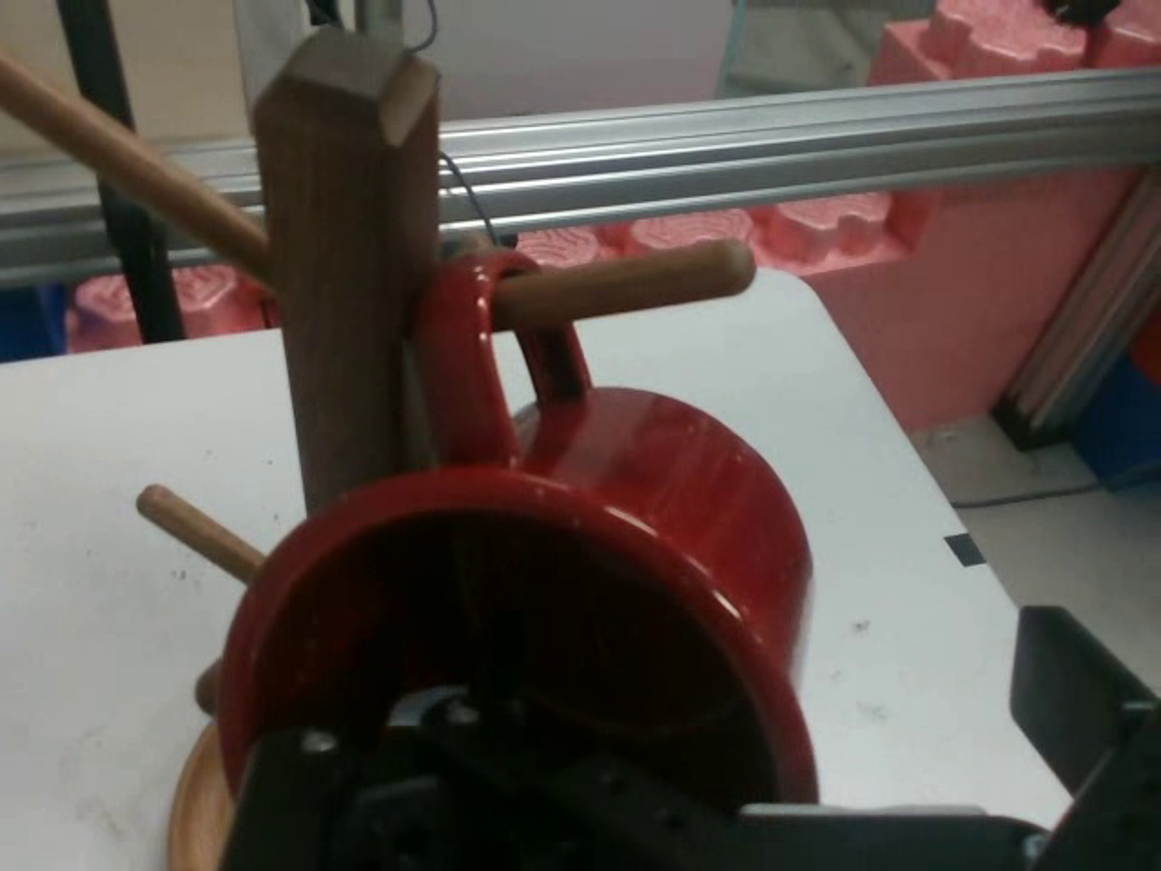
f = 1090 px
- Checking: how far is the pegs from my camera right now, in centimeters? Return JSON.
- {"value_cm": 17.6}
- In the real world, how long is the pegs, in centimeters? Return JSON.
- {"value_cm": 4.5}
